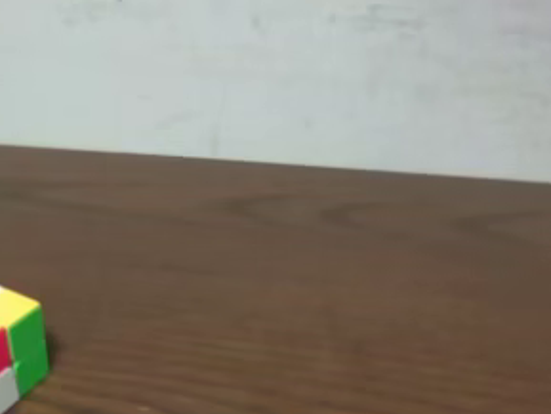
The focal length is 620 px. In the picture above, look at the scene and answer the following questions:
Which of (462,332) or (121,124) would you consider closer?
(462,332)

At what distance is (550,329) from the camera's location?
1.356 ft

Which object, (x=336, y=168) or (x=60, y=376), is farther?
(x=336, y=168)

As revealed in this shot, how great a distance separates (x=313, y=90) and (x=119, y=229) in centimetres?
22.3

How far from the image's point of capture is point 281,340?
0.380 m

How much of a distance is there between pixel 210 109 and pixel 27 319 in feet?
1.082

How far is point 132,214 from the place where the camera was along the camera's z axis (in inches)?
20.03

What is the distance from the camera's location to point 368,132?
0.600 m

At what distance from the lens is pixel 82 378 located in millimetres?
334

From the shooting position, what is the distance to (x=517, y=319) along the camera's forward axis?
0.420 m

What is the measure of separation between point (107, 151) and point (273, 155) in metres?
0.165

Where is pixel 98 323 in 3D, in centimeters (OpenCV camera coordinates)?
(-11.2, 7.3, 38.0)

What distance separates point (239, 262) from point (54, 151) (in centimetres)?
26.3

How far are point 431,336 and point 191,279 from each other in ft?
0.543

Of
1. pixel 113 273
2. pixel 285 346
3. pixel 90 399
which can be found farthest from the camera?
pixel 113 273

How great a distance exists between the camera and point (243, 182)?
0.576 m

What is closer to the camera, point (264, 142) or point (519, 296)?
point (519, 296)

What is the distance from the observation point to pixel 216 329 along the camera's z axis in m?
0.384

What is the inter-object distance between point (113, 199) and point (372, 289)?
0.237m

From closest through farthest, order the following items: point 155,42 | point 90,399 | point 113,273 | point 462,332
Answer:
1. point 90,399
2. point 462,332
3. point 113,273
4. point 155,42

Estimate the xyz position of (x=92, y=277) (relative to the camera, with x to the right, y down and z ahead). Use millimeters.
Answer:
(-128, 49, 423)

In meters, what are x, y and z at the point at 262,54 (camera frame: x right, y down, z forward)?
(-0.013, -0.135, 0.567)

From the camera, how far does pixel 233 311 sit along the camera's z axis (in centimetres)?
40.2
